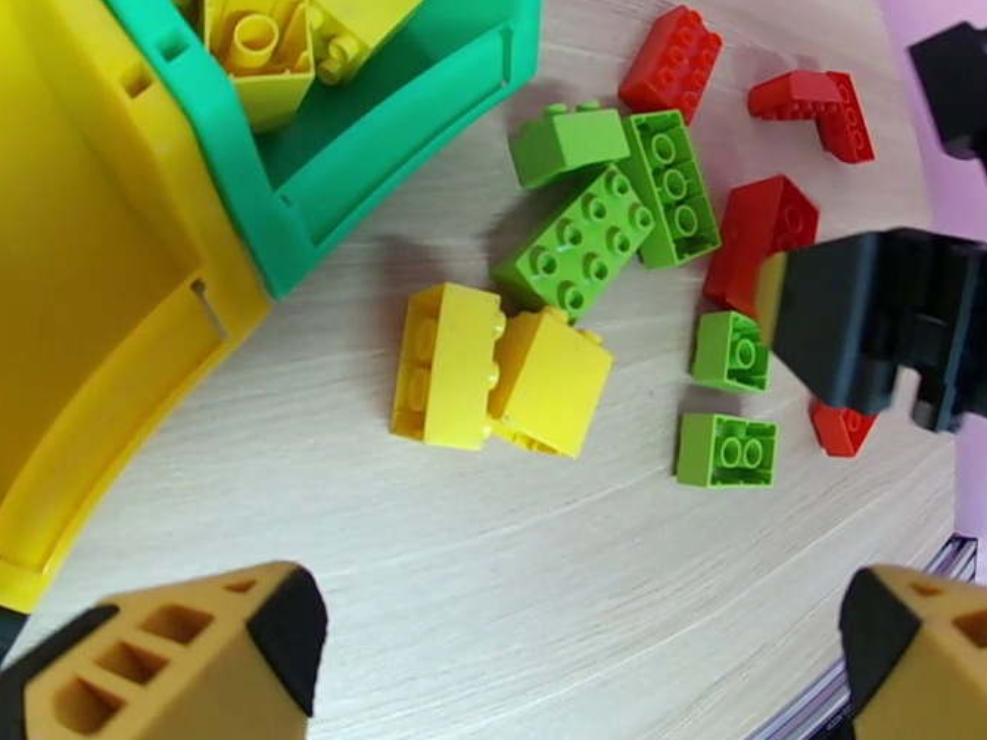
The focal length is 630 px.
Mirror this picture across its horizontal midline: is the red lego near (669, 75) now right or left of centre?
right
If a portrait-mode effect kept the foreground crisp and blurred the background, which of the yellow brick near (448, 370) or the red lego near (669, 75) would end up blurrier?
the red lego
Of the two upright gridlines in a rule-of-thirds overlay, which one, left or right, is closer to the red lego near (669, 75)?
right
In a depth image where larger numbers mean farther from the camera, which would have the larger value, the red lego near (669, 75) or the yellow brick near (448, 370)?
the red lego
